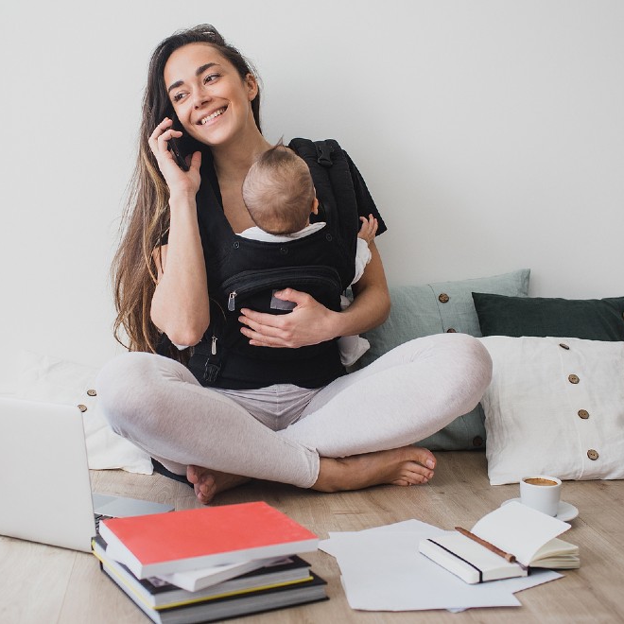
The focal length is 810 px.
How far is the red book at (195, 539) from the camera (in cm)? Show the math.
Edges: (109, 553), (308, 529)
Physical span ≈ 30.8 cm
Span in the image = √((308 − 109)² + (553 − 529)²) = 200 px
Depth = focal length × physical span / span in the image = 810 × 30.8 / 200 = 124.7 cm
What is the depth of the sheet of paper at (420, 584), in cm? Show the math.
Edges: (339, 573), (559, 573)
Physical span ≈ 36.0 cm
Span in the image = 559 − 339 = 220 px
Depth = focal length × physical span / span in the image = 810 × 36.0 / 220 = 132.5 cm
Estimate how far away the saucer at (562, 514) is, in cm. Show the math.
Edges: (506, 500), (575, 519)
Physical span ≈ 14.3 cm
Span in the image = √((575 − 506)² + (519 − 500)²) = 72 px
Depth = focal length × physical span / span in the image = 810 × 14.3 / 72 = 160.9 cm
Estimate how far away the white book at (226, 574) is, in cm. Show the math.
Edges: (151, 582), (289, 558)
Physical span ≈ 20.4 cm
Span in the image = √((289 − 151)² + (582 − 558)²) = 140 px
Depth = focal length × physical span / span in the image = 810 × 20.4 / 140 = 118.0 cm
